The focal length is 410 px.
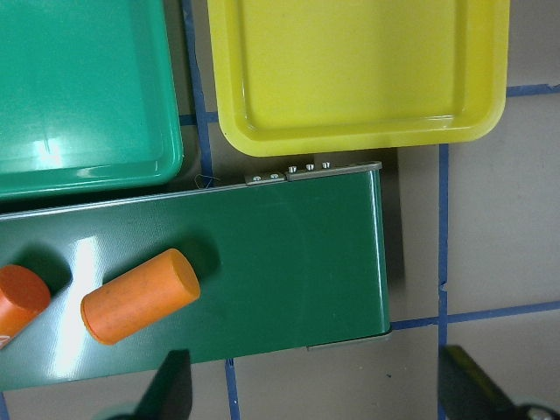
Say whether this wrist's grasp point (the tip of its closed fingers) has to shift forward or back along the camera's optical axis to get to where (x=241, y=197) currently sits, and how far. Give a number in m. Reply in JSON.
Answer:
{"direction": "forward", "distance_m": 0.174}

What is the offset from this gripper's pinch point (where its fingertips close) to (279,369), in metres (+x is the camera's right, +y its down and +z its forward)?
(-0.014, 0.117, 0.285)

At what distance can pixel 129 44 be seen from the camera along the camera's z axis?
36.3cm

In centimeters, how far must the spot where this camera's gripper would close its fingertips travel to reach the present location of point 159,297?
19.3

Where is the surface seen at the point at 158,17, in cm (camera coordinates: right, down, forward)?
(-10.2, -16.0, 33.9)

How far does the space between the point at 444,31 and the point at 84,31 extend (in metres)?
0.328

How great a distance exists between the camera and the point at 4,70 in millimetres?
359

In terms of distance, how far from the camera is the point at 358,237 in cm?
34.9

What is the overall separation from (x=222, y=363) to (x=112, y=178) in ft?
0.737

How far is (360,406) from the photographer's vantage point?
1.521ft

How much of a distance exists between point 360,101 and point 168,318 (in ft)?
0.874

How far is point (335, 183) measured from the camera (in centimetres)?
33.8

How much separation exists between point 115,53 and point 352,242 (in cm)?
26.9

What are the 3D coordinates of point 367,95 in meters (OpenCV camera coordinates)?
(0.082, -0.109, 0.390)

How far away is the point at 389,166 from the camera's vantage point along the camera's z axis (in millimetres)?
408

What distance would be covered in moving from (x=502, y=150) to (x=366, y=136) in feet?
0.509

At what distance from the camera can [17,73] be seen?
360mm

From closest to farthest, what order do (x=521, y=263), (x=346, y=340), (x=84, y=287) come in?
(x=84, y=287) → (x=346, y=340) → (x=521, y=263)

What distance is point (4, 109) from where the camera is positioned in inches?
14.40

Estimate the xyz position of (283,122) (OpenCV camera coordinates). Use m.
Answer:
(0.002, -0.083, 0.389)

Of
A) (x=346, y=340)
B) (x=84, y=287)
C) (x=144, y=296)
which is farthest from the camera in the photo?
(x=346, y=340)

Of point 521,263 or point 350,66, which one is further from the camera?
point 521,263

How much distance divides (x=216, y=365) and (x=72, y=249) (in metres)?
0.198

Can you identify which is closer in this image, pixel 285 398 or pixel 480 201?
pixel 480 201

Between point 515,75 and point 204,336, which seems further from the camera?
point 515,75

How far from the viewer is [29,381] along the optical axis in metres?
0.351

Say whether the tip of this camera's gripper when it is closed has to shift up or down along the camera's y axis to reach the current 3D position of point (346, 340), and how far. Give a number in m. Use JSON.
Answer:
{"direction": "down", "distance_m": 0.060}
